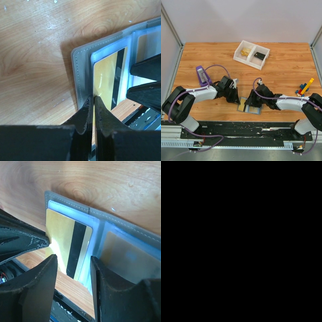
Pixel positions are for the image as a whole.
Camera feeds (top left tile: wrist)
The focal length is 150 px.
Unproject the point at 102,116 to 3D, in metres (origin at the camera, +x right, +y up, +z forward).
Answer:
(0.014, -0.023, 0.090)

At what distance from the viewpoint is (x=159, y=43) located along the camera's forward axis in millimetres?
175

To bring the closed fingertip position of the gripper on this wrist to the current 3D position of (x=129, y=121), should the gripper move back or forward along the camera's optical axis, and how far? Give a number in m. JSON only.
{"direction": "forward", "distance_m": 0.123}

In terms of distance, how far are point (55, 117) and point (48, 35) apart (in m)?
0.085

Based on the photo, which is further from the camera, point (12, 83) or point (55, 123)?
point (55, 123)

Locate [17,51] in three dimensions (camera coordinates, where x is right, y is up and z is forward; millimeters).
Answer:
(-44, 21, 106)

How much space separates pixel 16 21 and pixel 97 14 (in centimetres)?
6.5

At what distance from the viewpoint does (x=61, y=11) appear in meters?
0.108

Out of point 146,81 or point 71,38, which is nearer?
point 71,38

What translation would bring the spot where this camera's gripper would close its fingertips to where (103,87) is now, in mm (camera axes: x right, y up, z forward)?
(10, 11, 6)

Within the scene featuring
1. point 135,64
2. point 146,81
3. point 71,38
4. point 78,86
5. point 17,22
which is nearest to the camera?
point 17,22

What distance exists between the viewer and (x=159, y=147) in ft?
0.097

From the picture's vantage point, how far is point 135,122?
0.277m

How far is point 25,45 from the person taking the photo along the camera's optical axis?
10.7cm

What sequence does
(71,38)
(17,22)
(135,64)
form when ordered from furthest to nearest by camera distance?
(135,64)
(71,38)
(17,22)

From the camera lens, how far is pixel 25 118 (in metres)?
0.136

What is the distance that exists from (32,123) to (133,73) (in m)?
0.125

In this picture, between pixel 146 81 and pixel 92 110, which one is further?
pixel 146 81

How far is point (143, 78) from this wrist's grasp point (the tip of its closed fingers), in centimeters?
9.0

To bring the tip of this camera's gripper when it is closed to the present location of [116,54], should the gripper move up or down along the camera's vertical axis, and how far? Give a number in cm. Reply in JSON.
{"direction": "up", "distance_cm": 4.6}

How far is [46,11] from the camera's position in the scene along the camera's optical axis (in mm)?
103

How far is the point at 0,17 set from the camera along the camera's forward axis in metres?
0.092

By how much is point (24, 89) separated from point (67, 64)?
0.137ft

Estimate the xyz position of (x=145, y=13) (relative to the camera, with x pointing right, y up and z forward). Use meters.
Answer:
(0.072, 0.074, 0.153)

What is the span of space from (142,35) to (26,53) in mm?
119

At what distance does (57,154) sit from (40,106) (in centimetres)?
11.3

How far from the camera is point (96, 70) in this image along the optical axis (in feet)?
0.452
